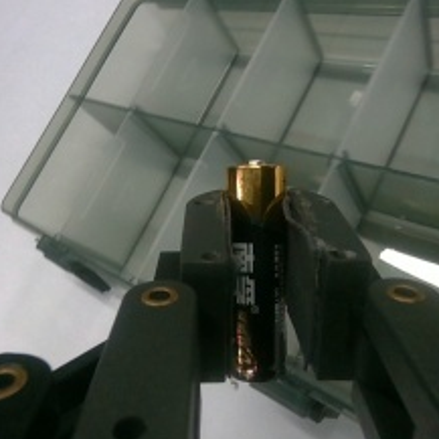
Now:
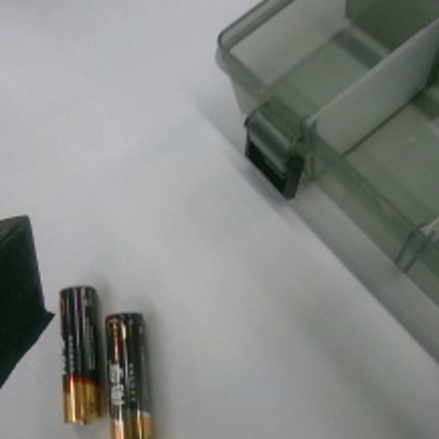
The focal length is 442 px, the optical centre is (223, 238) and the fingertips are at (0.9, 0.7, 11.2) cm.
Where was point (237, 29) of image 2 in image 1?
[14, 198]
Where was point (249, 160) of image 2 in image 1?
[73, 276]
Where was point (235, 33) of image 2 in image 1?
[15, 200]
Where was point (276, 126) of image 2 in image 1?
[51, 250]
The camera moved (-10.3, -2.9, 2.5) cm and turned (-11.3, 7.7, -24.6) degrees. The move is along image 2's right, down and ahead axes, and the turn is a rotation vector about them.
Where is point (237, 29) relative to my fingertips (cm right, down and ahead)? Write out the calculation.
In image 1: (14, 198)
Lens distortion: small
Corrected for the turn = (14, 198) rotated by (11.3, -7.7, 24.6) degrees = (-16, -8)
Shift in x = -16 - 237 = -253 px
Pixels from centre = -16 - 223 = -239 px
Depth = (focal length * move right - pixels from centre * move ahead) / shift = (442 * (-10.3) - (-239) * 2.5) / (-253) = (-4552.6 - (-597.5)) / (-253) = -3955.1 / (-253) = 15.6 cm
Right of the camera = (x - centre x) * depth / focal length = (237 - 223) * 15.6 / 442 = 0.5 cm
Down from the camera = (y - centre y) * depth / focal length = (29 - 238) * 15.6 / 442 = -7.4 cm
From the fingertips = (right, down, depth) - fingertips = (0.5, -7.4, 15.6) - (0.9, 0.7, 11.2) = (-0.4, -8.1, 4.4) cm
Between the fingers? no
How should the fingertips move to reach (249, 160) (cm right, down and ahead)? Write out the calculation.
In image 1: (73, 276)
Lens distortion: small
Corrected for the turn = (73, 276) rotated by (11.3, -7.7, 24.6) degrees = (18, 106)
Shift in x = 18 - 249 = -231 px
Pixels from centre = 18 - 223 = -205 px
Depth = (focal length * move right - pixels from centre * move ahead) / shift = (442 * (-10.3) - (-205) * 2.5) / (-231) = (-4552.6 - (-512.5)) / (-231) = -4040.1 / (-231) = 17.5 cm
Right of the camera = (x - centre x) * depth / focal length = (249 - 223) * 17.5 / 442 = 1.0 cm
Down from the camera = (y - centre y) * depth / focal length = (160 - 238) * 17.5 / 442 = -3.1 cm
From the fingertips = (right, down, depth) - fingertips = (1.0, -3.1, 17.5) - (0.9, 0.7, 11.2) = (0.1, -3.8, 6.3) cm
Between the fingers? no
